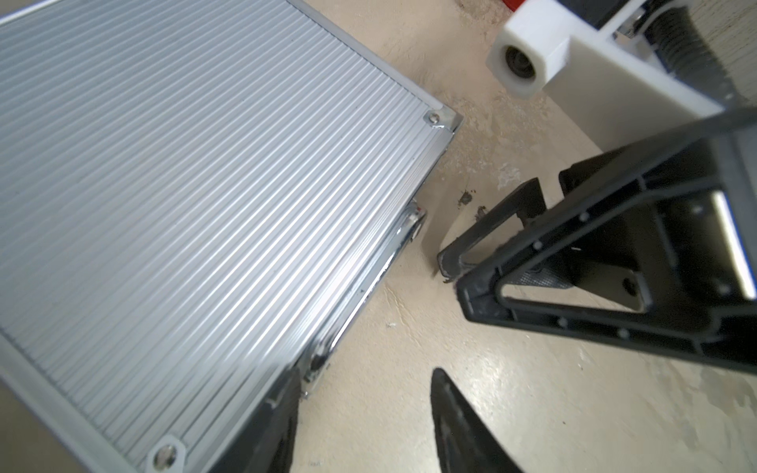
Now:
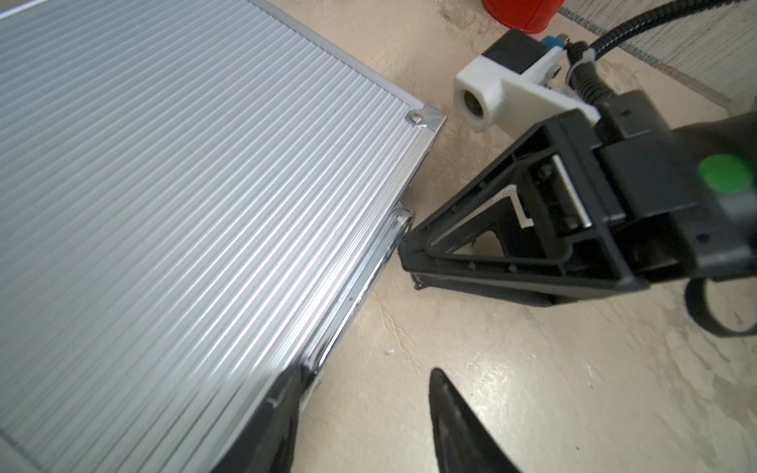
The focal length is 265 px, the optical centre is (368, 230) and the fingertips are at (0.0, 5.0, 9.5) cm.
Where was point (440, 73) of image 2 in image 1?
[453, 62]
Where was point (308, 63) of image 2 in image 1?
[324, 54]
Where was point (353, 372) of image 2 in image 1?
[356, 341]
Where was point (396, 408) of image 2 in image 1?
[395, 375]
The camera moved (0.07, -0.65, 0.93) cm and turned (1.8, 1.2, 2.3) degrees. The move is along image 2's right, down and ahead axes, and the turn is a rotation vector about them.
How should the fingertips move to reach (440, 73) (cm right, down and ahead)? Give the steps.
Same point in image 1: (453, 62)
Lens distortion: small
Without the rotation = (453, 62) rotated by (-1.8, -1.2, -2.3) degrees = (439, 71)
Shift in y = 71 - 73 = -2 px, too small to triangulate
Depth ≈ 25.1 cm
Right of the camera ≈ 6.9 cm
Down from the camera ≈ -13.9 cm
Offset = (right, down, depth) - fingertips = (6.9, -13.9, 25.1) - (0.0, 5.0, 9.5) = (6.9, -18.9, 15.6) cm
Between the fingers? no
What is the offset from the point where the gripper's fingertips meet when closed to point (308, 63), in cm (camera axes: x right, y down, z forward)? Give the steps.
Same point in image 1: (324, 54)
Lens distortion: small
Without the rotation = (324, 54) rotated by (-1.8, -1.2, -2.3) degrees = (312, 67)
Shift in x = 312 - 308 = 4 px, too small to triangulate
Depth ≈ 14.8 cm
Right of the camera ≈ -3.3 cm
Down from the camera ≈ -8.7 cm
Offset = (right, down, depth) - fingertips = (-3.3, -8.7, 14.8) - (0.0, 5.0, 9.5) = (-3.3, -13.7, 5.3) cm
Between the fingers? no
